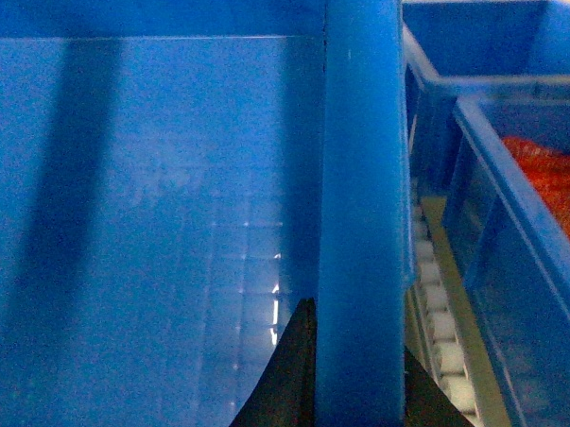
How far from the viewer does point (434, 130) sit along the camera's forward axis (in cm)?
44.3

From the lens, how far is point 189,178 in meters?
0.259

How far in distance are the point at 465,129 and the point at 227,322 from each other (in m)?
0.309

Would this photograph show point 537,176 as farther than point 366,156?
Yes

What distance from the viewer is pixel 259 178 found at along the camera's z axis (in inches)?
10.18

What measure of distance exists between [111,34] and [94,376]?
246 millimetres

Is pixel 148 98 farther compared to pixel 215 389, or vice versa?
pixel 148 98

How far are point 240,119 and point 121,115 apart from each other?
0.088m

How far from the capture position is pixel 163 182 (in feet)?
0.852

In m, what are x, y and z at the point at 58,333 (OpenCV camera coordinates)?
(-0.137, 0.073, 0.230)

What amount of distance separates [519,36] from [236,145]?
31.41 inches

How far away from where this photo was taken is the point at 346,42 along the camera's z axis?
8.4 cm

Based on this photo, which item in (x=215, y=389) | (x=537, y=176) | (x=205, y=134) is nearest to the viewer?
(x=215, y=389)

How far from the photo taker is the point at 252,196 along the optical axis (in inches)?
10.00

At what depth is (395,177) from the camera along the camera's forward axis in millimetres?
74

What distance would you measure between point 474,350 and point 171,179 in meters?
0.334

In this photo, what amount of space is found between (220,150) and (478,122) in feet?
0.862

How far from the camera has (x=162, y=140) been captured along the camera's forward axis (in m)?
0.270

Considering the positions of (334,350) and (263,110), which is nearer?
(334,350)

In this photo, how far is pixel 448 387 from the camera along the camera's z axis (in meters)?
0.356

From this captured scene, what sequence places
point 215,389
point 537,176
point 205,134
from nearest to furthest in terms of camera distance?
1. point 215,389
2. point 205,134
3. point 537,176

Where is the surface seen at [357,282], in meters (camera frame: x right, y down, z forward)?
(0.014, 0.013, 0.070)

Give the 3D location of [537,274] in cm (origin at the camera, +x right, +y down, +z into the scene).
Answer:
(17.0, 4.1, 24.8)
